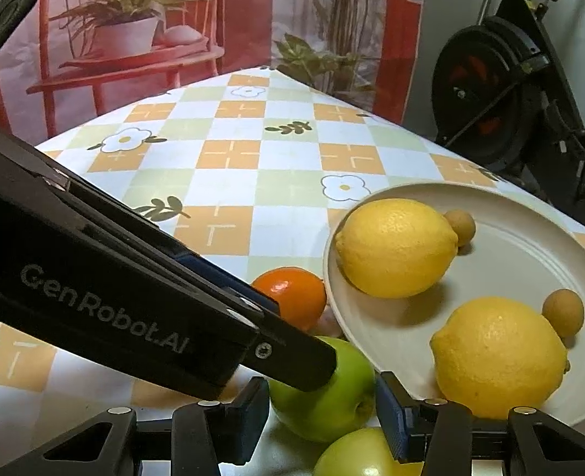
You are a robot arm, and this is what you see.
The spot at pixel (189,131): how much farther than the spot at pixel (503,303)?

24.4 cm.

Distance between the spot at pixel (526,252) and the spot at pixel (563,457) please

23.4 cm.

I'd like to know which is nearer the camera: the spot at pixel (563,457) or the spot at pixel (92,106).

The spot at pixel (563,457).

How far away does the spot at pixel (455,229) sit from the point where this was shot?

25.5 cm.

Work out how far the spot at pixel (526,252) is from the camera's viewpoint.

26.2 cm.

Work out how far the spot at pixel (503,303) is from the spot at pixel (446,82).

125.6 cm.

